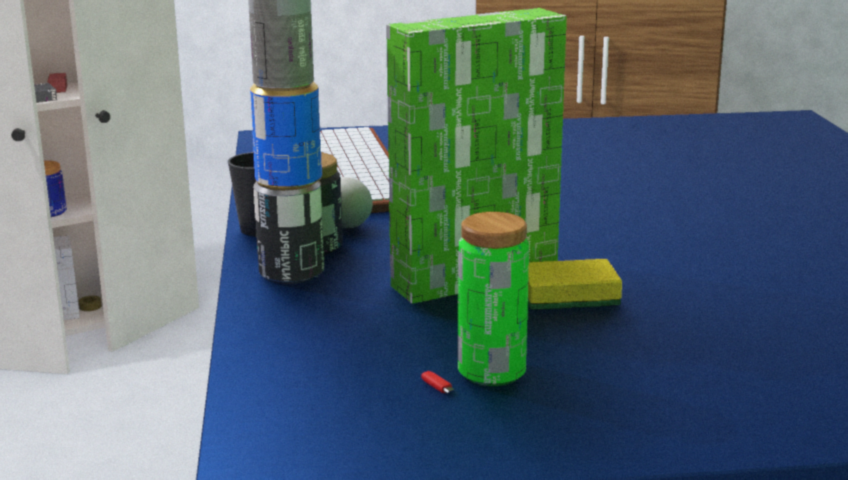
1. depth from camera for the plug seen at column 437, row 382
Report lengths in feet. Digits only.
3.6
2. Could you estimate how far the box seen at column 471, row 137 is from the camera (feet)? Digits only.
4.1
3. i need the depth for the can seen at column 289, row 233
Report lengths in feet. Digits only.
4.3
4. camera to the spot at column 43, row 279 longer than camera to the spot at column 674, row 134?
yes
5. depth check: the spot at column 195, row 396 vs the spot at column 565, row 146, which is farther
spot at column 195, row 396
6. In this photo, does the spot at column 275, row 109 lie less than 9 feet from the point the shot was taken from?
yes
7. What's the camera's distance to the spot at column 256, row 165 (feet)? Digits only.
4.3
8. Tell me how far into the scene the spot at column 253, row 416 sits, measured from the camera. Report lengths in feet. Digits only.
3.5
